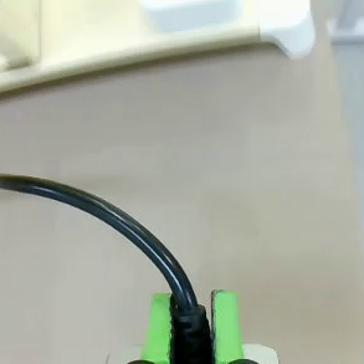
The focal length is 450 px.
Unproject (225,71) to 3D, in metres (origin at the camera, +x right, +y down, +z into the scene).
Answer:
(0.035, -0.091, 0.359)

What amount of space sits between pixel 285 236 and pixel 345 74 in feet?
3.481

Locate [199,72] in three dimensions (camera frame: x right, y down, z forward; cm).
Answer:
(1.4, -9.0, 36.2)

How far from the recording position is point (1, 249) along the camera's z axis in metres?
0.368

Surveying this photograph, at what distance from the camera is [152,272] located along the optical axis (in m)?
0.348

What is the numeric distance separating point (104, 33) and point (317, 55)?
6.78 inches

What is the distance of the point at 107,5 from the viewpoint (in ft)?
1.068

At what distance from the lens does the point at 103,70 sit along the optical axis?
14.70 inches

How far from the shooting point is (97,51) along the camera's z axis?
0.322m

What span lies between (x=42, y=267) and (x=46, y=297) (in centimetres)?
2.5

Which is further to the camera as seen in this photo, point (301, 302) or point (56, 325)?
point (56, 325)

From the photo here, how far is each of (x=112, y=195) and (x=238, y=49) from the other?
0.520ft

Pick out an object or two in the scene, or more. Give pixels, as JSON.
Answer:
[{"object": "cable", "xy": [51, 191]}]

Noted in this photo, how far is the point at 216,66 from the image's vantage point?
361 millimetres

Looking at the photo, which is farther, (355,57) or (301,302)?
(355,57)

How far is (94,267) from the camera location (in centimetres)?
35.5

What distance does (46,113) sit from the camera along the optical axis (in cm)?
37.6

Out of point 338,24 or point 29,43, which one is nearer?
point 29,43
